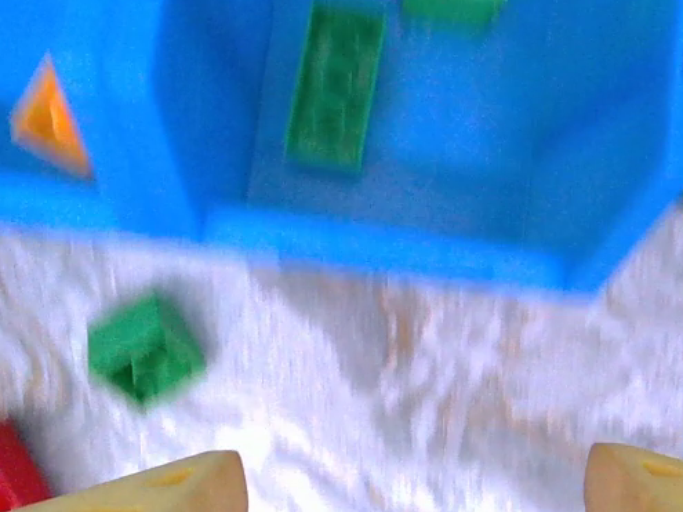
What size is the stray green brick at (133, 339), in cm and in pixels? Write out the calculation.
True span ~ 3.9 cm
Endpoints: (116, 310), (165, 392)
Span in pixels = sqrt((165 - 116)**2 + (392 - 310)**2) = 96 px
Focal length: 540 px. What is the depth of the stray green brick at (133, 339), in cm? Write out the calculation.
Depth = focal length * true span / span in pixels = 540 * 3.9 / 96 = 21.9 cm
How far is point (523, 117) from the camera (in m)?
0.248
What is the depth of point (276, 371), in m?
0.237
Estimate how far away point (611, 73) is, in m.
0.184
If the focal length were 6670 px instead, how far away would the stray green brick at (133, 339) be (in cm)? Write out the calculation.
Depth = focal length * true span / span in pixels = 6670 * 3.9 / 96 = 271.0 cm
